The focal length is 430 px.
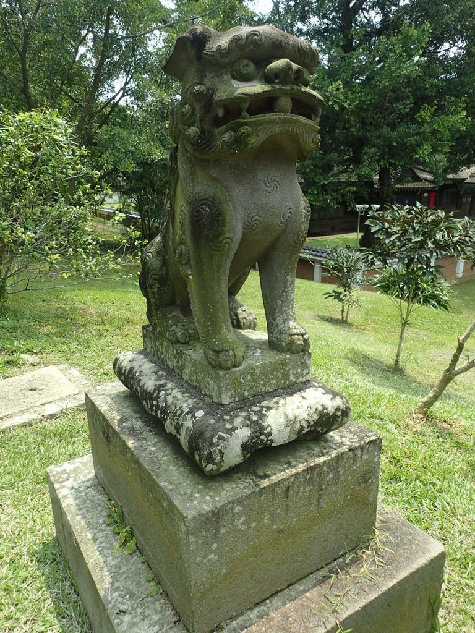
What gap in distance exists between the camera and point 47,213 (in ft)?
16.9

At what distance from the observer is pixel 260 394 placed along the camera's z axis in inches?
66.2

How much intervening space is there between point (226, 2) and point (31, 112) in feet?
25.2

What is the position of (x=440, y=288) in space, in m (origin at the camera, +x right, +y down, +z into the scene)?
(2.77, -0.38, 5.91)

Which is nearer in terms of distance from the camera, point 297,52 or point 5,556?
point 297,52

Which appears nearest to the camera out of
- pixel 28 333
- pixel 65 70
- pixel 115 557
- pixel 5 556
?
pixel 115 557

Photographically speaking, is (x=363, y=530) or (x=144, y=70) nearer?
(x=363, y=530)

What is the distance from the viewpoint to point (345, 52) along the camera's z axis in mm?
14547

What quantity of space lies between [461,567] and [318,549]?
33.6 inches

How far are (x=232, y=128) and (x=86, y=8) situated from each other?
9.56 m

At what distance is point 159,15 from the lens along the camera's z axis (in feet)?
33.2

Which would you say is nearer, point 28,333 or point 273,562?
point 273,562

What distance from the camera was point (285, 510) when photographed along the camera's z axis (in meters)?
1.56

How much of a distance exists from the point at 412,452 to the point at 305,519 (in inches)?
60.5

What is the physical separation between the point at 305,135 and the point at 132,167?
28.4 feet

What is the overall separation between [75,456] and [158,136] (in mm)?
8787

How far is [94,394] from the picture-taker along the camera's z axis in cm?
221

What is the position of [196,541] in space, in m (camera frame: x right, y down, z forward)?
(-0.13, 0.71, 1.37)

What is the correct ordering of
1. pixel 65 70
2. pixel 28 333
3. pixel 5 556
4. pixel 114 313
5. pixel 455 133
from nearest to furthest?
pixel 5 556 → pixel 28 333 → pixel 114 313 → pixel 65 70 → pixel 455 133

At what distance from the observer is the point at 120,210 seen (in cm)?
809

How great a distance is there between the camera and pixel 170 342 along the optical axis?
74.8 inches

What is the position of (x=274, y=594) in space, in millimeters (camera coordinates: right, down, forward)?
(136, 1027, 1594)

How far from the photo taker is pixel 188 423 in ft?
5.12
